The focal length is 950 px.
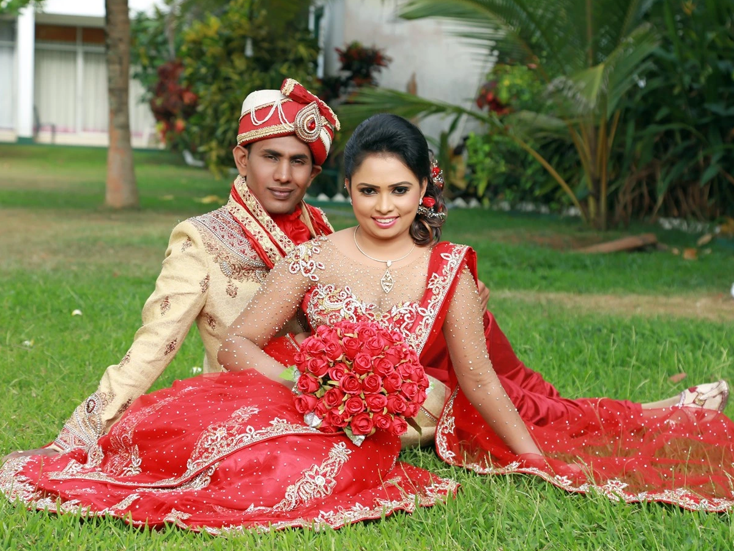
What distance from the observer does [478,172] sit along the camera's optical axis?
12.3 metres

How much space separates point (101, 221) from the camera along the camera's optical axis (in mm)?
10947

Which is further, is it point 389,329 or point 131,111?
point 131,111

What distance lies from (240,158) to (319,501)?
57.0 inches

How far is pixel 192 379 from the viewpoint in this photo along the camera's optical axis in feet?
11.1

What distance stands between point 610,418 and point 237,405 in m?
1.52

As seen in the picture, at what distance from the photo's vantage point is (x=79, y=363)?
4749 millimetres

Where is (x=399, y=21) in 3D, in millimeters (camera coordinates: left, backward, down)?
(-457, -13338, -3541)

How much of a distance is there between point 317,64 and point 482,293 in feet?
34.5

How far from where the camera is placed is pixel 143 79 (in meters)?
25.7

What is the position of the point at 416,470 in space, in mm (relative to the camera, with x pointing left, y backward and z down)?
(-168, -3262, 665)

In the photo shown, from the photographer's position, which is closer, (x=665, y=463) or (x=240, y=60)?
(x=665, y=463)

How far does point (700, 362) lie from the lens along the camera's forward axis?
4.92 m

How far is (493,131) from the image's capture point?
1148 cm

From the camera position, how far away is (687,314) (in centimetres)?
629

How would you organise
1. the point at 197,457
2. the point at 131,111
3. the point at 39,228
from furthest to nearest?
1. the point at 131,111
2. the point at 39,228
3. the point at 197,457

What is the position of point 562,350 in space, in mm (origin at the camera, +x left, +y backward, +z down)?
(-1050, -5140, 403)

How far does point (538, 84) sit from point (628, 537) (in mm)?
8882

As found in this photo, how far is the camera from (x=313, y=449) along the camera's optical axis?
2.97m

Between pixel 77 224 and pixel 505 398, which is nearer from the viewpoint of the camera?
pixel 505 398

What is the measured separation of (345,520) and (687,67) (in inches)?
339

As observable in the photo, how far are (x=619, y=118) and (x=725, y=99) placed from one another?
1133 mm

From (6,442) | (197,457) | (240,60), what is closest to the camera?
(197,457)
